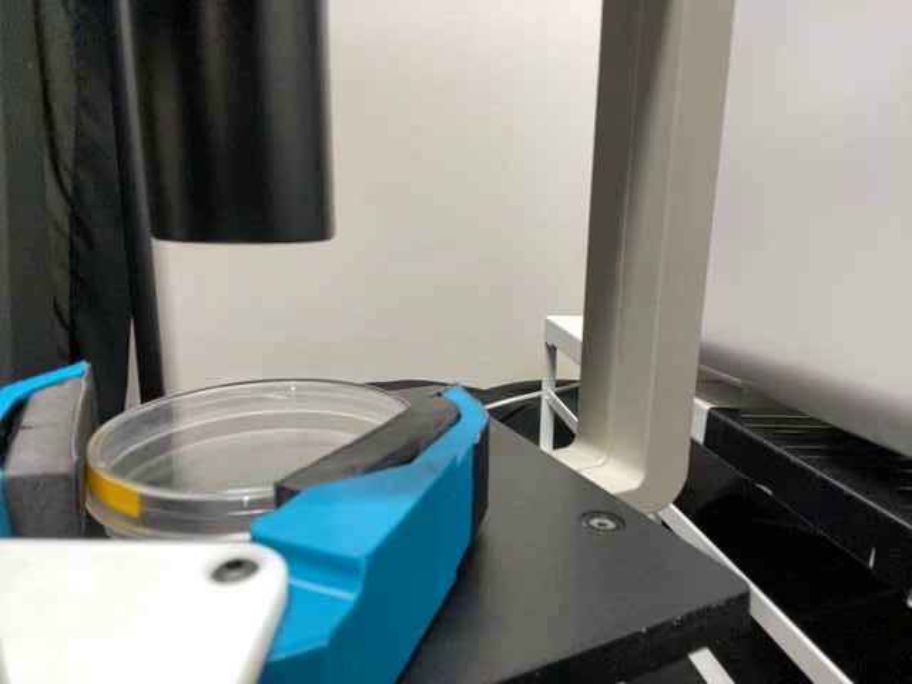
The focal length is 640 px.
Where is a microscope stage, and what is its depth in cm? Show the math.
Pixel: (570, 584)
Edge pixels: (470, 559), (710, 643)
Apparent size = sqrt((710 - 470)^2 + (643 - 559)^2) = 254 px
Actual size: about 5.8 cm
Distance from the camera = focal length * actual size / apparent size = 640 * 5.8 / 254 = 14.6 cm
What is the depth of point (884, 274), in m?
0.242
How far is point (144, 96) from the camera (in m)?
0.136
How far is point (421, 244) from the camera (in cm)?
90.8
